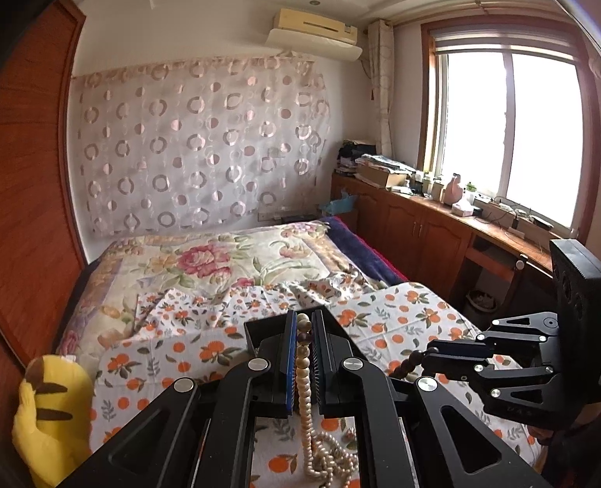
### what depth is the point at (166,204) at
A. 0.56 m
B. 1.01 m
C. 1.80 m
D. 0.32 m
C

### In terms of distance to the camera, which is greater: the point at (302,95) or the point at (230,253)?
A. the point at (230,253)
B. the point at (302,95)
B

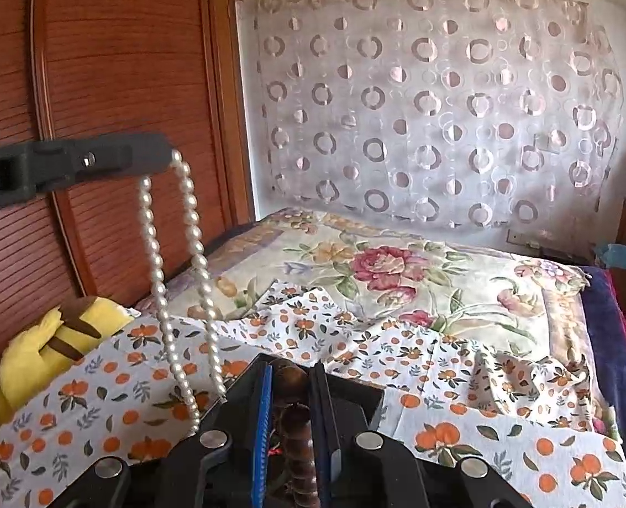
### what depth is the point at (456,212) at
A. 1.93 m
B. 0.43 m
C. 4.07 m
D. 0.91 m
A

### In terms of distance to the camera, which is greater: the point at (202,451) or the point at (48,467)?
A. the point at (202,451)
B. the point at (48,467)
B

